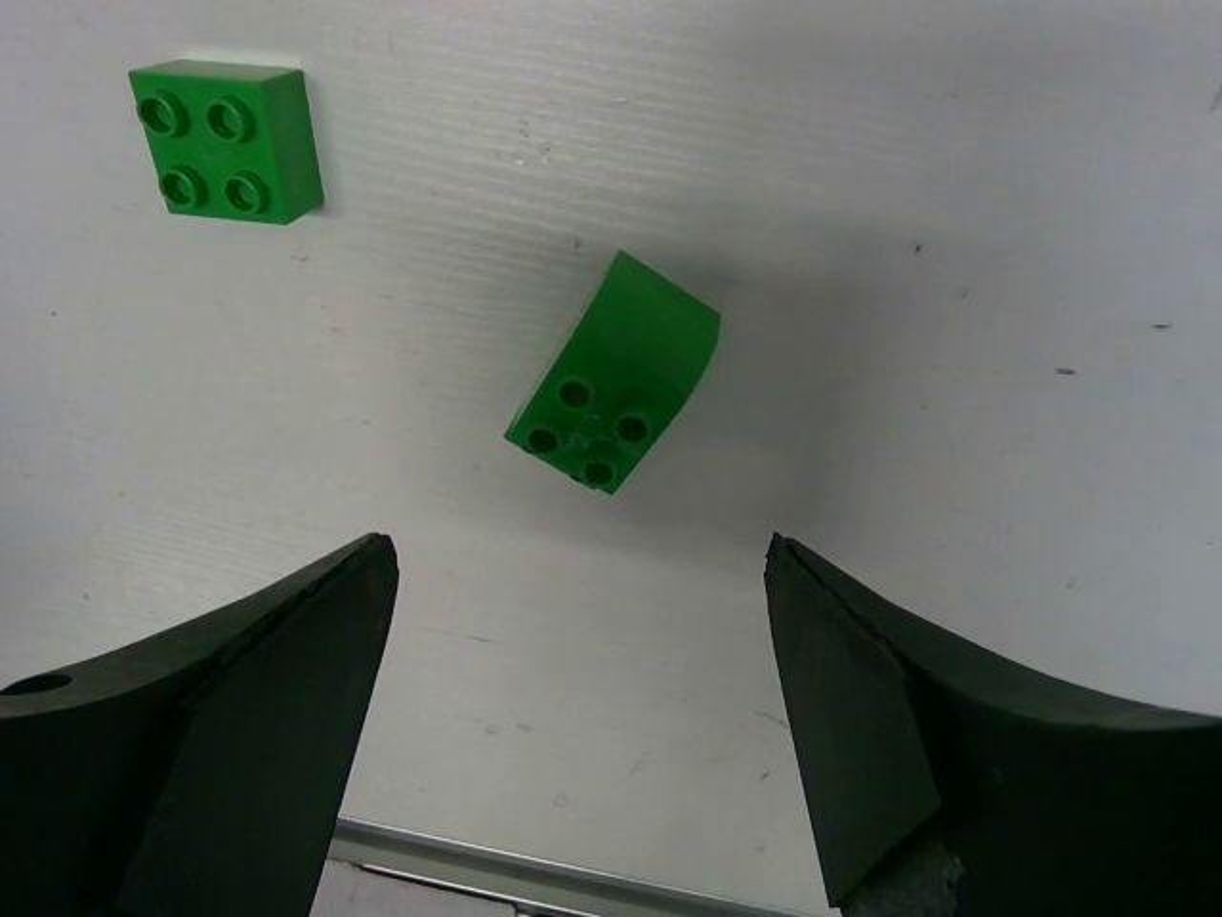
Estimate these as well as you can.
Query: Taking image rows numbered from the bottom, is the row of the curved green brick at <615, 373> minus the row of the square green brick at <216, 144> positive or negative?
Result: negative
Query: If the goal is to get the square green brick at <216, 144> farther from the photo's vertical midline, should I tap its right or left side?
Result: right
Query: If you cut the photo vertically between the curved green brick at <615, 373> and the square green brick at <216, 144>, would the square green brick at <216, 144> be on the left-hand piece?
Result: yes
